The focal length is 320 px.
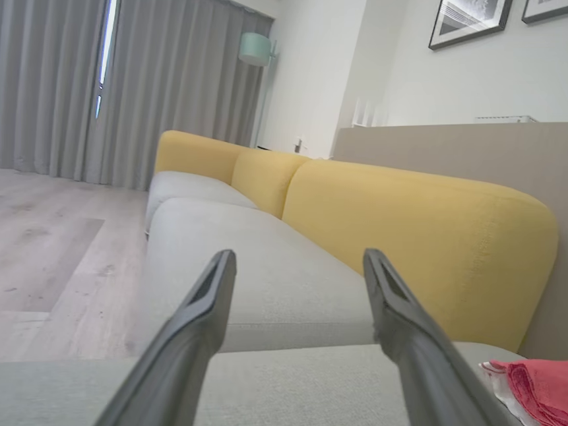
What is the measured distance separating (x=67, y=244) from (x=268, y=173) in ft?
3.55

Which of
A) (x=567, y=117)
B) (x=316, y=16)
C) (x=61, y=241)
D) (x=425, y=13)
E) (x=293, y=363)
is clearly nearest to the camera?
(x=293, y=363)

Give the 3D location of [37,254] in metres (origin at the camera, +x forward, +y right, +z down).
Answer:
(1.364, -1.042, 0.177)

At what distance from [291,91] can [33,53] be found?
225.9cm

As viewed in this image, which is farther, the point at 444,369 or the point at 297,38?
the point at 297,38

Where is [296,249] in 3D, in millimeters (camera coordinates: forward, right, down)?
(949, 37, 109)

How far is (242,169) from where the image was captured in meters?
2.47

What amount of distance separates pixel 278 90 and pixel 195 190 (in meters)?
1.65

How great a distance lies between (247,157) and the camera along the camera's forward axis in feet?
7.90

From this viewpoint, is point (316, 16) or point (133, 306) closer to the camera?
point (133, 306)

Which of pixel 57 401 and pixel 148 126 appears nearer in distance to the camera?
pixel 57 401

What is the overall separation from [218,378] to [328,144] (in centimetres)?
176.9

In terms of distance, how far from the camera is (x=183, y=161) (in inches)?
103.50

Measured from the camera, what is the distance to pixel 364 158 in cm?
162.5

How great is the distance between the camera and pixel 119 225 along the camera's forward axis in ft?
6.56

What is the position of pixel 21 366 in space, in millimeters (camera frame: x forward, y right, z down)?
(298, -251, 146)

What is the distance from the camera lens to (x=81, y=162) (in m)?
3.13

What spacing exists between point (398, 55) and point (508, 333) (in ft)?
5.57

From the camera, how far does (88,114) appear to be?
3077 millimetres

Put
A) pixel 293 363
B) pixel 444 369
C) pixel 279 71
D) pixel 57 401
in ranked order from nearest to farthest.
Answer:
pixel 444 369 < pixel 57 401 < pixel 293 363 < pixel 279 71

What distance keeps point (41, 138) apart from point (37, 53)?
2.346 ft

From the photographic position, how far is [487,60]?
1358 millimetres

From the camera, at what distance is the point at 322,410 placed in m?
0.30
